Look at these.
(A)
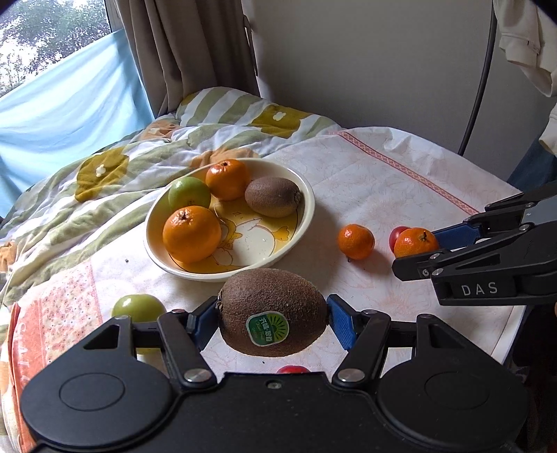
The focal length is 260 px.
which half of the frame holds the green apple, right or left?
left

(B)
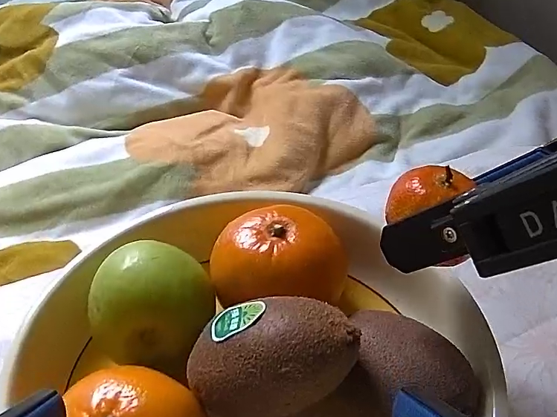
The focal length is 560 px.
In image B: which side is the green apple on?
left

